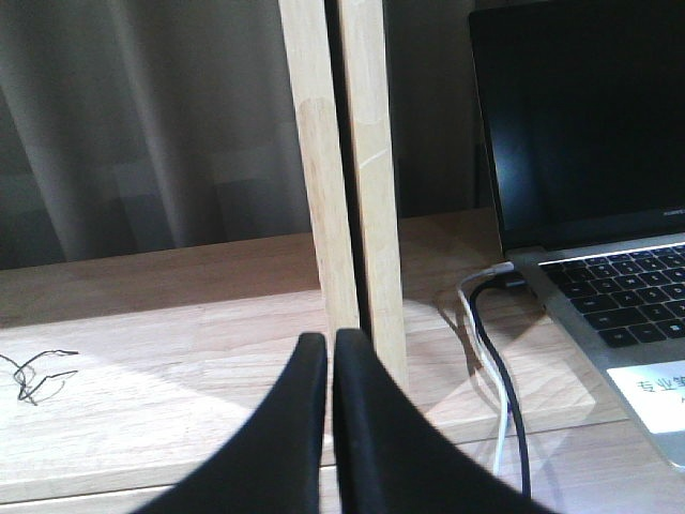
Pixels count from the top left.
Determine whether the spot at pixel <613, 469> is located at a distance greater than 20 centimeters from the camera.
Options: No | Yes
Yes
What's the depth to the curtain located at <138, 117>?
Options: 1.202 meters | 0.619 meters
0.619 meters
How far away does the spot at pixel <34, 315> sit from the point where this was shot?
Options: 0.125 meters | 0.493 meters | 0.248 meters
0.493 meters
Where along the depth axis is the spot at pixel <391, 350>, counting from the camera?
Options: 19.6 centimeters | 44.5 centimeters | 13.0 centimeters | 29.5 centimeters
29.5 centimeters
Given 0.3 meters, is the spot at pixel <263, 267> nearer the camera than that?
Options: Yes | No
No
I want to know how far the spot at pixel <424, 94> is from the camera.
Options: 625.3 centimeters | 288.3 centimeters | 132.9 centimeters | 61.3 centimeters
61.3 centimeters
